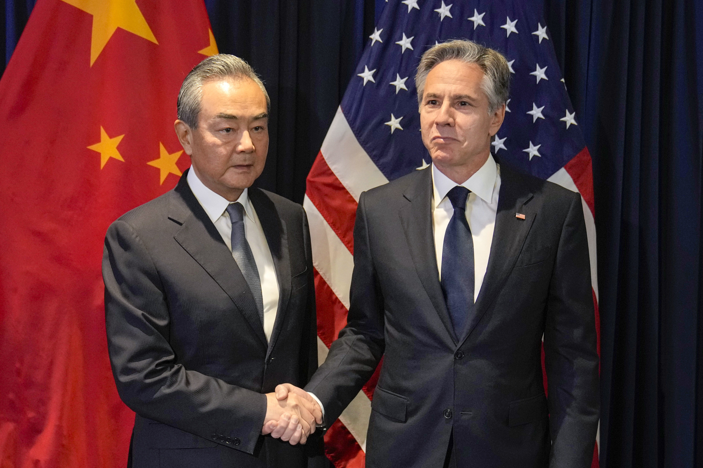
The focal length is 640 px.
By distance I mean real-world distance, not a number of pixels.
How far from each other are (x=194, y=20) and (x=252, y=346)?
1.42 metres

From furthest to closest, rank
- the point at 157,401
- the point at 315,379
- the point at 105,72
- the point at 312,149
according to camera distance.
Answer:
the point at 312,149 > the point at 105,72 > the point at 315,379 > the point at 157,401

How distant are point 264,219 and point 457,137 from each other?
66cm

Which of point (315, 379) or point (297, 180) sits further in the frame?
point (297, 180)

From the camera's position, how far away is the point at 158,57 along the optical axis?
100 inches

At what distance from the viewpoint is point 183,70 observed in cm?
256

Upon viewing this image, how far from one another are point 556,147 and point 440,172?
88cm

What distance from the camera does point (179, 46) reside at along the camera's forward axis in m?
2.57

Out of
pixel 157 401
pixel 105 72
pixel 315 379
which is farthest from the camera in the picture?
pixel 105 72

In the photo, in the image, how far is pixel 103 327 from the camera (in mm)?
2465

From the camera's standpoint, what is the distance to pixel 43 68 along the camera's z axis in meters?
2.40

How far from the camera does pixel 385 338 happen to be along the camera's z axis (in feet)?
6.81

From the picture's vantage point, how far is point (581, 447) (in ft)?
6.07

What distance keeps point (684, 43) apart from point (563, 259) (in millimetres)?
1703

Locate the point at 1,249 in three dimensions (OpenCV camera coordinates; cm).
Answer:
(-129, 6, 237)

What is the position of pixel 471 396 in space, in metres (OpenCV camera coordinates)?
(0.34, 0.47, 1.84)

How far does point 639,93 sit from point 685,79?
248mm

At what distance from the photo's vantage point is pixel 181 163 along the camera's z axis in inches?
101

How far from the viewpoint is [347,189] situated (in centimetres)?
265

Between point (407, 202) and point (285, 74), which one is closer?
point (407, 202)

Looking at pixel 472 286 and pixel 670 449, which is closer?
pixel 472 286

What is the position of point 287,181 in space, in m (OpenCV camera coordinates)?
(-0.29, -0.23, 2.87)

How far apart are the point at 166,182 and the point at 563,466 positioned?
68.5 inches
